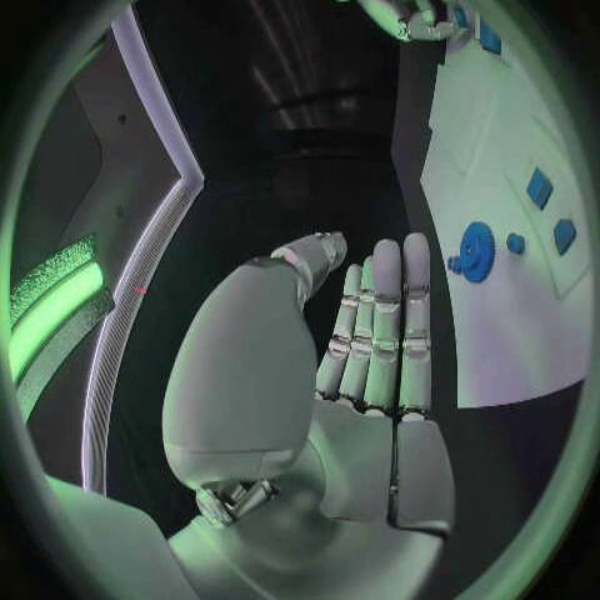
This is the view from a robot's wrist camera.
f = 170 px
Give me the range from the camera to the surface at (x=171, y=219).
a. 111 cm
b. 158 cm
Answer: a
Based on this photo, what's the distance between the surface at (x=188, y=189) and the surface at (x=170, y=213)?
a. 26 cm
b. 16 cm
Answer: a
Find the depth of the surface at (x=170, y=213).
a. 26 cm
b. 111 cm
c. 53 cm
Answer: b
What's the z-distance of the surface at (x=188, y=189) from the camera?
a. 122 cm
b. 249 cm
c. 29 cm
d. 60 cm
Answer: a
